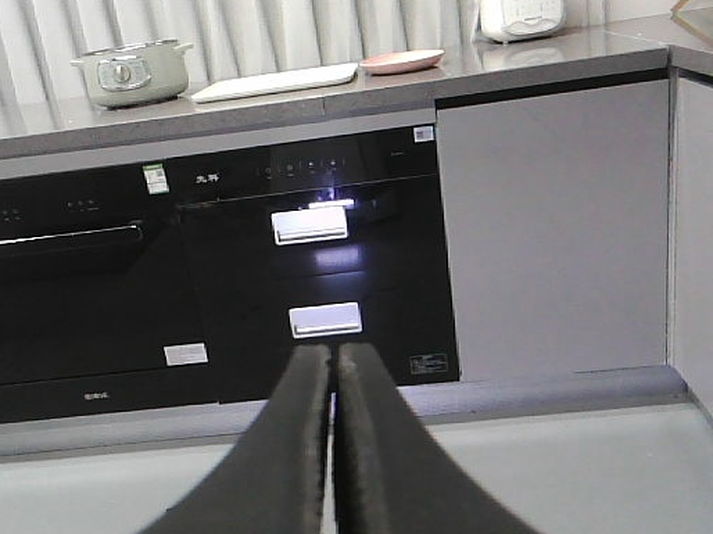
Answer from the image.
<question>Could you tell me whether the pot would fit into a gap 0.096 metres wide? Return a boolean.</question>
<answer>False</answer>
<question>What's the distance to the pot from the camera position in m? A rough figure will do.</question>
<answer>~1.6 metres</answer>
